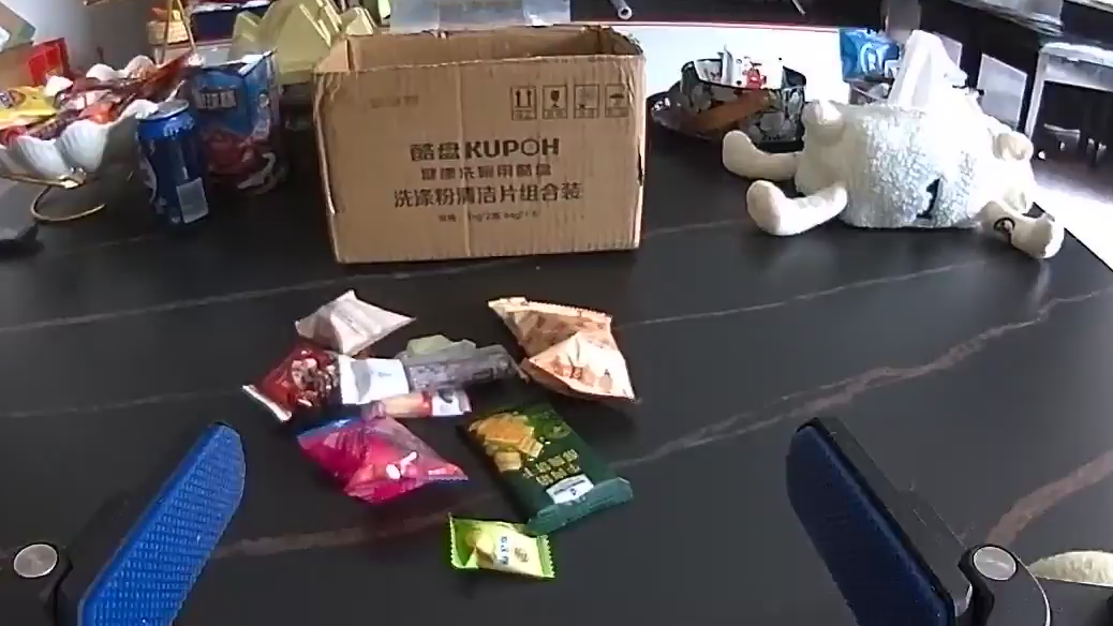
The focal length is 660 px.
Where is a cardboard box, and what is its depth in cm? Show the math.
Pixel: (466, 145)
Edge pixels: (320, 151), (643, 134)
Span in pixels = √((643 − 320)² + (151 − 134)²) = 323 px
Physical span ≈ 22.9 cm
Depth = focal length × physical span / span in pixels = 660 × 22.9 / 323 = 46.8 cm
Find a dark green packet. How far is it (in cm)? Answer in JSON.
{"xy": [545, 464], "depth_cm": 30.6}
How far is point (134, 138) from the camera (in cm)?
56.1
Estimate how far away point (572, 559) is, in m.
0.269
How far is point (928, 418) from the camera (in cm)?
32.2
